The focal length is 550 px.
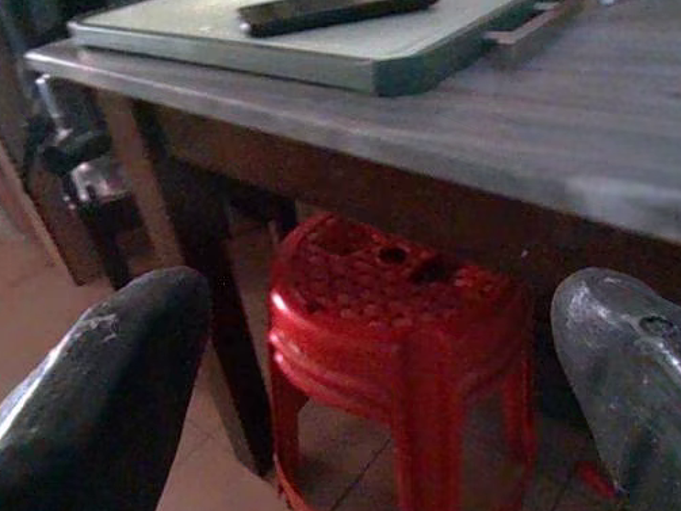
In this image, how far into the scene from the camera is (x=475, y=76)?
35.0cm

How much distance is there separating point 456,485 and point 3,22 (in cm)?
105.7

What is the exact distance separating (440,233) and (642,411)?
0.282 meters

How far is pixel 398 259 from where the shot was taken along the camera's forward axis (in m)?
0.615

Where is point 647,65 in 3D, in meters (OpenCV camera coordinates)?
(0.189, -0.117, 0.334)

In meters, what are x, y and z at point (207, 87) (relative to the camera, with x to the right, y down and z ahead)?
(-0.094, -0.119, 0.390)

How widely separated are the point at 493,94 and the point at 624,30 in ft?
0.505

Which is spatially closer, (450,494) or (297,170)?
(297,170)

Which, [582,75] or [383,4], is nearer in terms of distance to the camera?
[582,75]

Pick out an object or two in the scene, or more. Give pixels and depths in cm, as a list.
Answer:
- red plastic stool (389, 349): 51.1 cm

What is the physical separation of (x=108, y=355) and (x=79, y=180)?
34.42 inches

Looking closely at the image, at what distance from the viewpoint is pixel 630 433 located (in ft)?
0.232

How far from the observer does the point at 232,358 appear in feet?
2.466

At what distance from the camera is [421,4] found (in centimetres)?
41.7

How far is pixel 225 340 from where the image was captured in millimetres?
729

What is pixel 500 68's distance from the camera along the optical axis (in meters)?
0.358

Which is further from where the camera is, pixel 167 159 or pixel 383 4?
pixel 167 159

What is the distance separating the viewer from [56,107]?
0.833 metres
